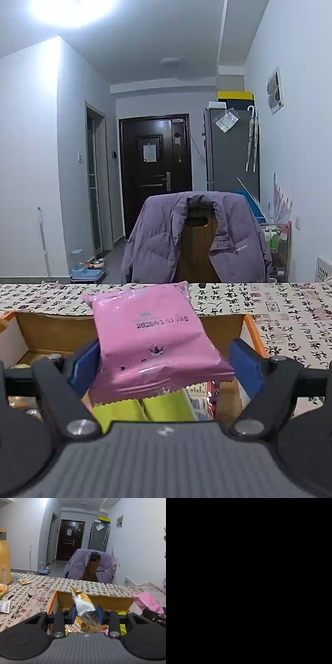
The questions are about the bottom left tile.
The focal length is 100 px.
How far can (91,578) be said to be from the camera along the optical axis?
1.19 meters

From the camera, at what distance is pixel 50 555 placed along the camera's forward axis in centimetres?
358.2

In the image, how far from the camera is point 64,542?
166.98 inches

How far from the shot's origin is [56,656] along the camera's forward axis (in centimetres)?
3.8

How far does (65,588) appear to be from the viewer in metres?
0.49

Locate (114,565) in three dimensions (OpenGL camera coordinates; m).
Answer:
(0.684, 0.339, -1.991)

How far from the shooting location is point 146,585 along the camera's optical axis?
0.72 meters

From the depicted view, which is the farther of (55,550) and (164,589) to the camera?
(55,550)

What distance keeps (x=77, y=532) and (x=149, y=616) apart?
4638 millimetres

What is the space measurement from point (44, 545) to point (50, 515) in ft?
3.59

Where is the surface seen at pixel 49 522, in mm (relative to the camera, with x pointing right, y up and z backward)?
(-1130, 1945, -2599)

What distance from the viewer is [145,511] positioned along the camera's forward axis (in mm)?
887

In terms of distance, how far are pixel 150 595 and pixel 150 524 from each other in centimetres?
126.8

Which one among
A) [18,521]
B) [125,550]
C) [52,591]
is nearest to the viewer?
[52,591]

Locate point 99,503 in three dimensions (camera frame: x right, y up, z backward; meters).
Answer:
(0.548, 2.851, -2.599)

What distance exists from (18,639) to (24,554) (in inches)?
113.95

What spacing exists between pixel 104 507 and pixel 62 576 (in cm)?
316.5

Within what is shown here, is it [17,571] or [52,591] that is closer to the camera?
[52,591]

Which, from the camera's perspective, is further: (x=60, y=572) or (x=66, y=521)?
(x=66, y=521)

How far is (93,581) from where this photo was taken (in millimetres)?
1193

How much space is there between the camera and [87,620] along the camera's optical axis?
142mm

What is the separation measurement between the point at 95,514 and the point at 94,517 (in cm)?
15.5

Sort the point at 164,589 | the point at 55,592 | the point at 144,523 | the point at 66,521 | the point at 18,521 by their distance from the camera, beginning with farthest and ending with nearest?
the point at 66,521 > the point at 18,521 > the point at 144,523 > the point at 164,589 > the point at 55,592
